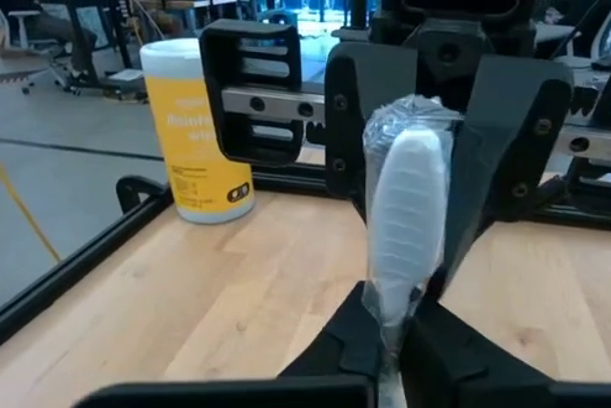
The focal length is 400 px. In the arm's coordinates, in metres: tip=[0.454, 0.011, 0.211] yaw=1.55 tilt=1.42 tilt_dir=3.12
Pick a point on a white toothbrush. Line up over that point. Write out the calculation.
White toothbrush: at (410, 195)
Where the gripper would land: (385, 296)
Offset right in the picture ~ 0.001 m
Offset up in the picture ~ -0.015 m (measured parallel to the ground, though from here the point appears above the landing spot)
Picture right, in the arm's axes = (cos(yaw), sin(yaw)) = (cos(1.55), sin(1.55)) = (0.021, 1.000)
Picture up, in the arm's axes = (-sin(yaw), cos(yaw)) = (-1.000, 0.021)
Move = offset right * picture right + offset up * picture up = 0.001 * (0.021, 1.000) + (-0.015) * (-1.000, 0.021) = (0.015, 0.001) m
Target = tip + move = (0.454, 0.011) + (0.015, 0.001) = (0.469, 0.012) m
Length of the move = sqrt(0.015**2 + 0.001**2) = 0.015 m
Lined up to begin with (within 0.02 m)? 0.015 < 0.02, so yes
